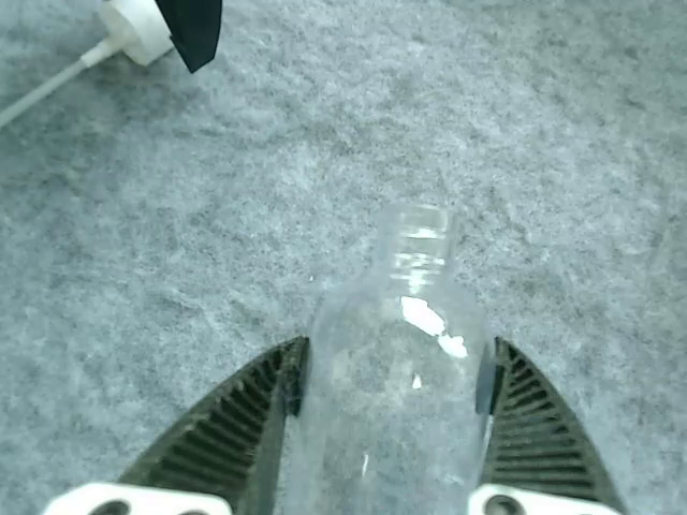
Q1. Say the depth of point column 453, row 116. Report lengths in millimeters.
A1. Looks like 190 millimetres.

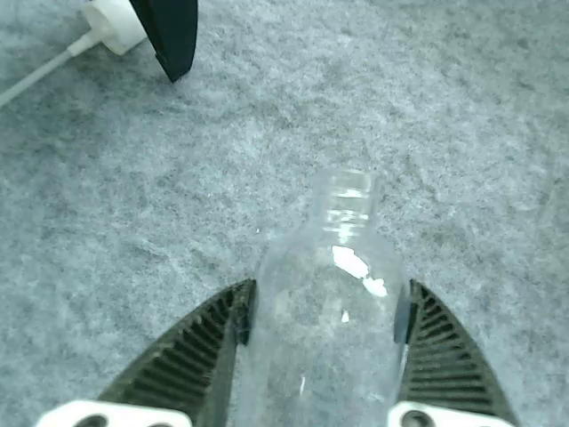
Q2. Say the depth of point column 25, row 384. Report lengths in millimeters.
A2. Looks like 133 millimetres.

